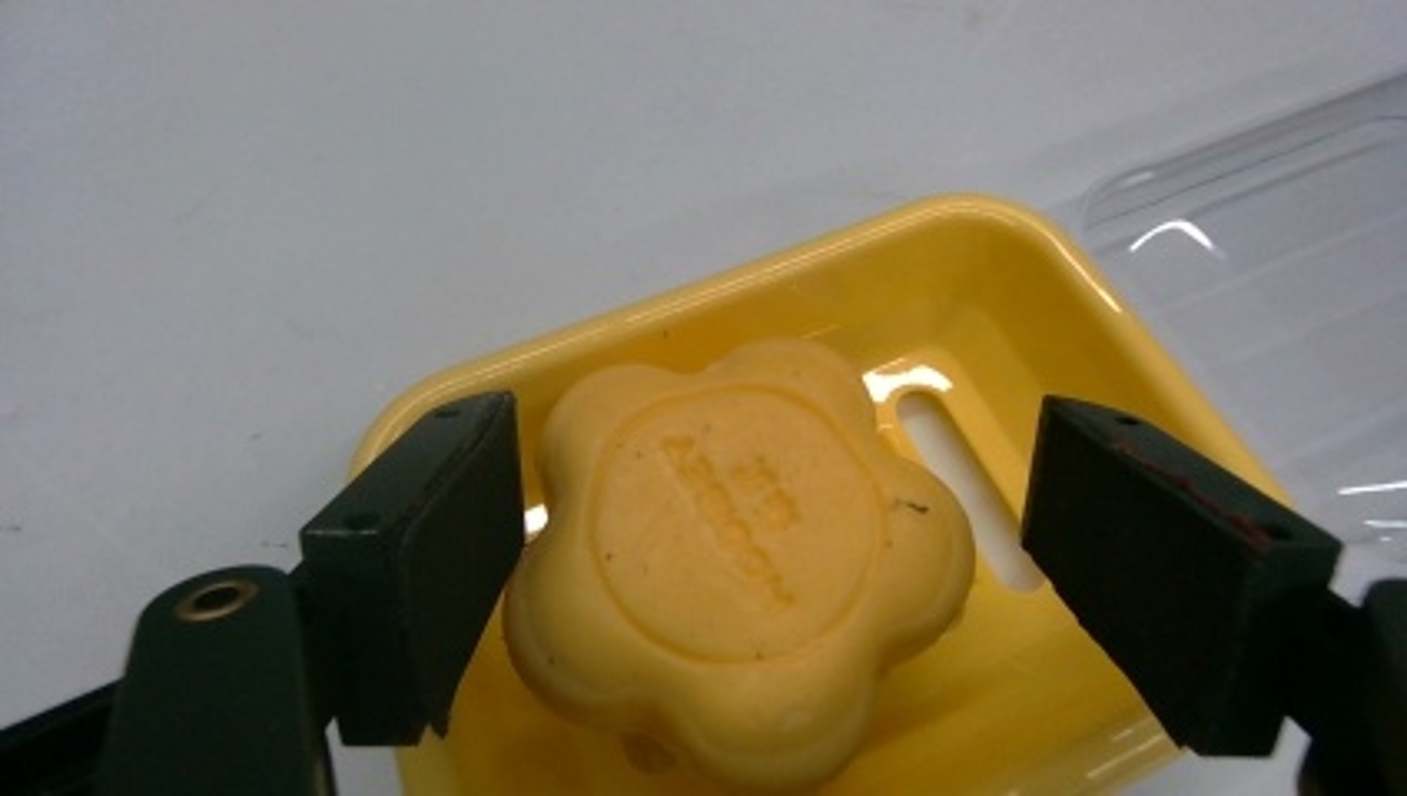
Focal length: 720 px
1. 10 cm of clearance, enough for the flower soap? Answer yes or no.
Yes.
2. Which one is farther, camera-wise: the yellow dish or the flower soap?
That's the yellow dish.
